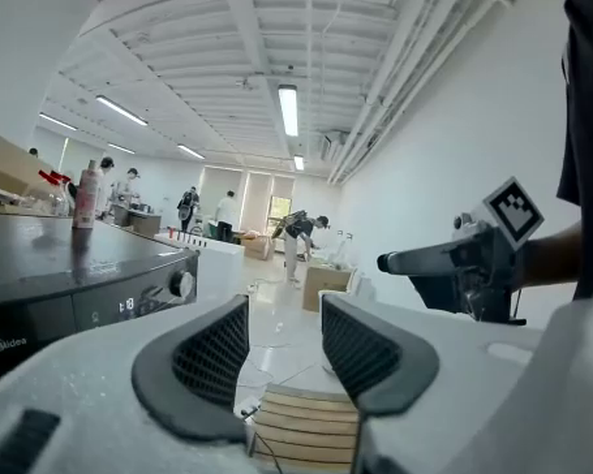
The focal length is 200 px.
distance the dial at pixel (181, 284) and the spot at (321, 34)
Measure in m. 2.09 meters.
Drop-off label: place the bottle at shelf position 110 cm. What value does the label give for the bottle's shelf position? 110 cm
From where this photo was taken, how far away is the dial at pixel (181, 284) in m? 0.45 meters.
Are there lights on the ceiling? Yes, there are several long lights on the ceiling.
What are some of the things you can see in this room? There are several people, a dark appliance with a bottle on top, cardboard boxes, ceiling lights and black gripper fingers.
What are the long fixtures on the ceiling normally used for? Lighting the room
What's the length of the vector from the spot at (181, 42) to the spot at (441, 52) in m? 2.52 meters.
